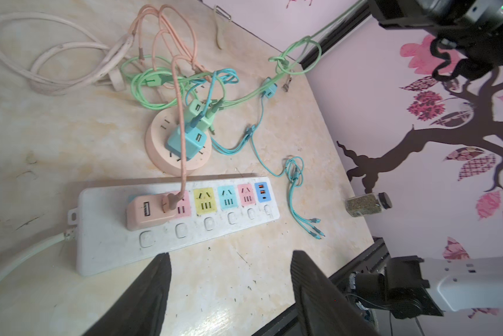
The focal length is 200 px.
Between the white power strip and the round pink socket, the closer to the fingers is the white power strip.
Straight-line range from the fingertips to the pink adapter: 12.4 cm.
